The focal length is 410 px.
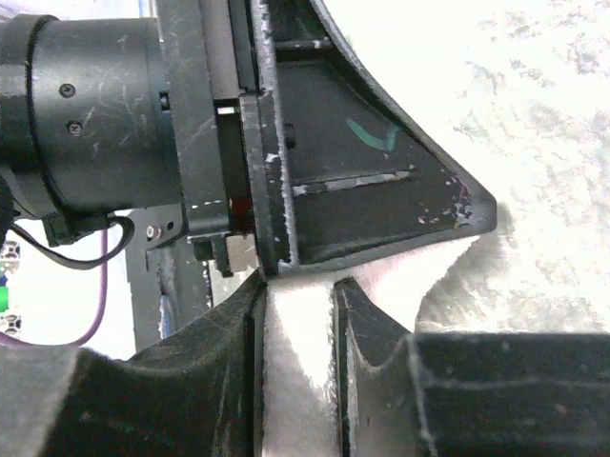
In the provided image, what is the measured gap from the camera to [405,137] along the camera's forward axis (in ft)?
0.442

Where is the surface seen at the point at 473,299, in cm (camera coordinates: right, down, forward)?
(7.5, 3.2, 18.1)

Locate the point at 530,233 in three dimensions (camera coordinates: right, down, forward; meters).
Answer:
(0.093, 0.002, 0.167)

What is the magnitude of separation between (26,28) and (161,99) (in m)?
0.040

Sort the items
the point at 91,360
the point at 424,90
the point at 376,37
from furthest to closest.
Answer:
the point at 376,37, the point at 424,90, the point at 91,360

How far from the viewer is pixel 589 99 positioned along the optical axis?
0.155 meters

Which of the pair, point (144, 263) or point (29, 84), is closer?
point (29, 84)

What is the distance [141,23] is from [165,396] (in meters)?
0.108

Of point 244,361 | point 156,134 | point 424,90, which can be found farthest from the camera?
point 424,90

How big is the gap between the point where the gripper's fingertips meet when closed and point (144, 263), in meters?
0.277

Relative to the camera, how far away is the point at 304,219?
0.127 metres

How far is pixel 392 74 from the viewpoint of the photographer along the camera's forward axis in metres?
0.219

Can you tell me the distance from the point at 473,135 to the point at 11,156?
17.3cm

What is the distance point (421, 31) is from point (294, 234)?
0.151 metres

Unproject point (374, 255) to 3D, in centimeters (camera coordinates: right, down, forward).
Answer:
(2.2, 0.9, 13.0)

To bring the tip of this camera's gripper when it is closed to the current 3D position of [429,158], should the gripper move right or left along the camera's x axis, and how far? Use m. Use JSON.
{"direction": "right", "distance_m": 0.041}

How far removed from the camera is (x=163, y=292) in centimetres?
35.7

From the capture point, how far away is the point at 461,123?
0.190 meters

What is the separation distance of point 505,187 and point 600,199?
0.036m

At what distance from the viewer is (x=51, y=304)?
21.97 inches

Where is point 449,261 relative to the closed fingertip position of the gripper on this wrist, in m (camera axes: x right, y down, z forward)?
(0.055, -0.005, 0.007)

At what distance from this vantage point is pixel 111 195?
0.407 feet

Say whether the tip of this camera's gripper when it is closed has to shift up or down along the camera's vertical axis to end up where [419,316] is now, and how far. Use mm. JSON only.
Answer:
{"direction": "down", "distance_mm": 25}

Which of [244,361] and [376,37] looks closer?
[244,361]

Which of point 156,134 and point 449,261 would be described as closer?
point 156,134

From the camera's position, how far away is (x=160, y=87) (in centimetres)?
11.1

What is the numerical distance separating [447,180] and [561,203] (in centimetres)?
5.8
